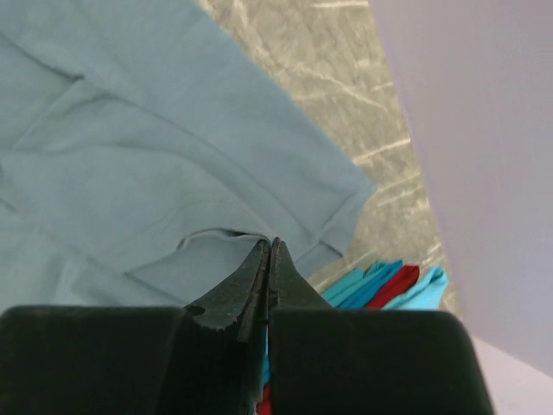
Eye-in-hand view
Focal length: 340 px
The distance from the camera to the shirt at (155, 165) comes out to 0.250 m.
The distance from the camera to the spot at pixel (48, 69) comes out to 0.207 m.
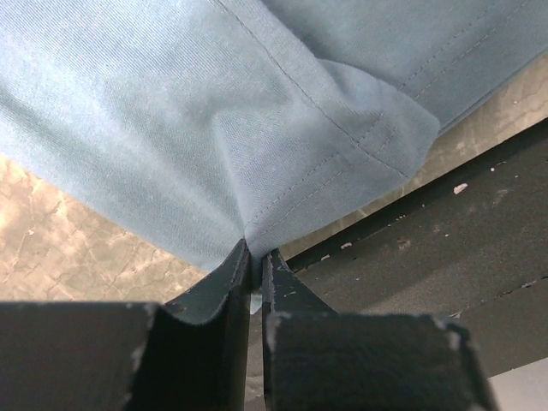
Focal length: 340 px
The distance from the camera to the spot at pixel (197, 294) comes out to 0.086 m.
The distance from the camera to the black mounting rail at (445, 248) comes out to 0.148 m.
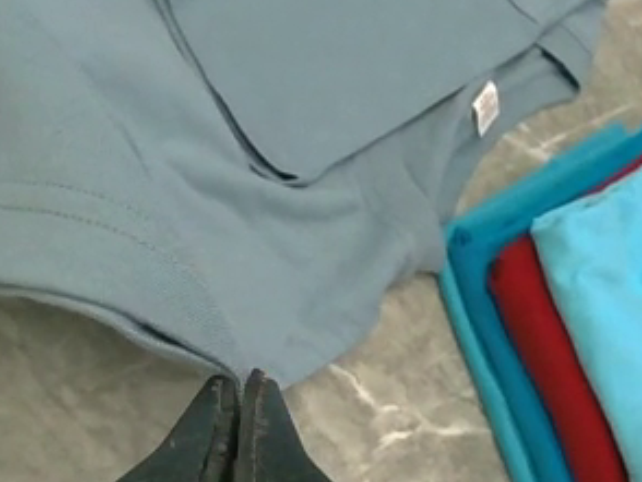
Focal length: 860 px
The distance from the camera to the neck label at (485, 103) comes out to 0.487 m.
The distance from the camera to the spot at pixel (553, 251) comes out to 0.442 m.
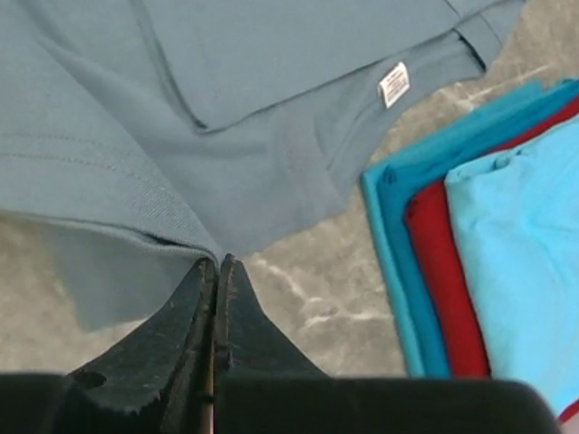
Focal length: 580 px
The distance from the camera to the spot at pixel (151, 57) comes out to 0.316 m.
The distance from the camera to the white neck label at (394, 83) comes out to 0.394 m.
